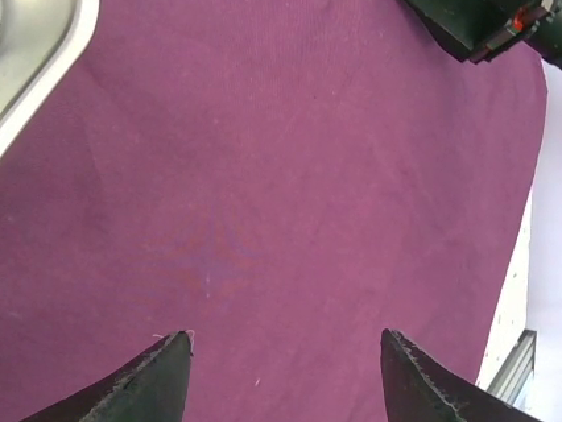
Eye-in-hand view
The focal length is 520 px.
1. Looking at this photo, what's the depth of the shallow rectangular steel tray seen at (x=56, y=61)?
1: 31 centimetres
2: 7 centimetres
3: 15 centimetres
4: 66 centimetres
3
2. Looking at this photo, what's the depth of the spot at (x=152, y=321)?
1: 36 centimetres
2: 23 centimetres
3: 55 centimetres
2
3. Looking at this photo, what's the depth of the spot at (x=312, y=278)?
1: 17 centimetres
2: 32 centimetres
2
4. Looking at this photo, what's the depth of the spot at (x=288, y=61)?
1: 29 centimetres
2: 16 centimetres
1
